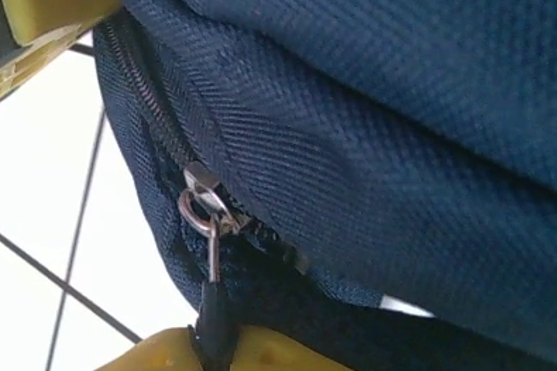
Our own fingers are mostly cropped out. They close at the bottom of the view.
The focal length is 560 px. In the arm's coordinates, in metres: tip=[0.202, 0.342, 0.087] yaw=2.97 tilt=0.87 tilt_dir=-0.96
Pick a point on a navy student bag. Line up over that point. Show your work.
Navy student bag: pixel (432, 40)
Where the gripper would land: (395, 306)
Error right in the picture ≈ 0.045 m
Error up in the picture ≈ 0.039 m
Picture right, in the arm's axes = (cos(yaw), sin(yaw)) = (cos(2.97), sin(2.97)) = (-0.985, 0.171)
Picture up, in the arm's axes = (-sin(yaw), cos(yaw)) = (-0.171, -0.985)
Move = error right × picture right + error up × picture up = 0.045 × (-0.985, 0.171) + 0.039 × (-0.171, -0.985) = (-0.051, -0.031) m
Target = tip + move = (0.202, 0.342) + (-0.051, -0.031) = (0.151, 0.311) m
Distance to move = √((-0.051)² + (-0.031)²) = 0.060 m
Lined up to begin with (within 0.02 m)? 0.060 ≥ 0.02, so no
